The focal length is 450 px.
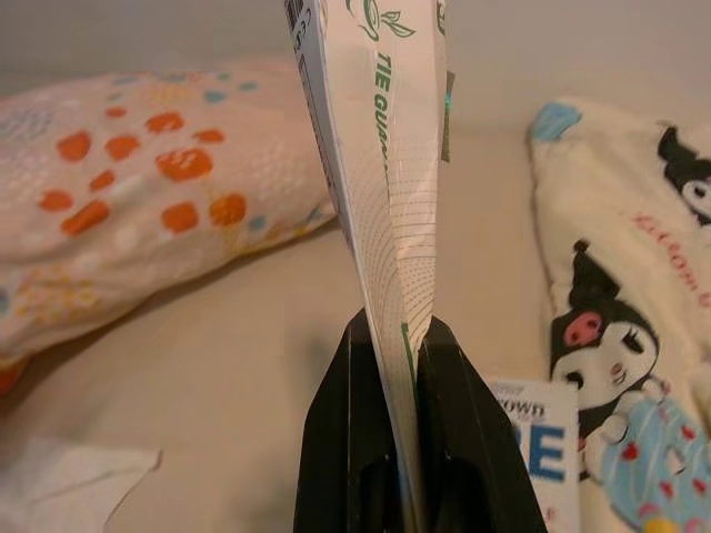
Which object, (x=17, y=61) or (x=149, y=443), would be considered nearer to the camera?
(x=149, y=443)

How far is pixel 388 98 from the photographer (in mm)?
112

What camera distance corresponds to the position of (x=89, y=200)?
0.364m

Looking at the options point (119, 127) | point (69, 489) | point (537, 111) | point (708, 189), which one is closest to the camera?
point (69, 489)

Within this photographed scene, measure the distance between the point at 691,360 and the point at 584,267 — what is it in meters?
0.122

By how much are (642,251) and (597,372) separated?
0.563 ft

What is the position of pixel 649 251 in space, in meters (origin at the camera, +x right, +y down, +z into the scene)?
(0.313, -0.015, 0.479)

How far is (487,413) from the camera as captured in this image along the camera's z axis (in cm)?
6.9

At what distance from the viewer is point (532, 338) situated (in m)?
0.457

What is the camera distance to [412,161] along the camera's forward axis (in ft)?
0.360

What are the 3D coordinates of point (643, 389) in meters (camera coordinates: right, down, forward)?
(0.226, 0.097, 0.352)

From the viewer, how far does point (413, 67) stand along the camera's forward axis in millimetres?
120

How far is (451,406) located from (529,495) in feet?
0.050

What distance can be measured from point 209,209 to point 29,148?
156 mm

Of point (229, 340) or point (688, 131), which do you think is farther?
point (688, 131)

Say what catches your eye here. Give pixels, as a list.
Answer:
- flat tea packet (383,167)

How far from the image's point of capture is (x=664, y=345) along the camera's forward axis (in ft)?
1.280

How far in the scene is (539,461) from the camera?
0.317 m
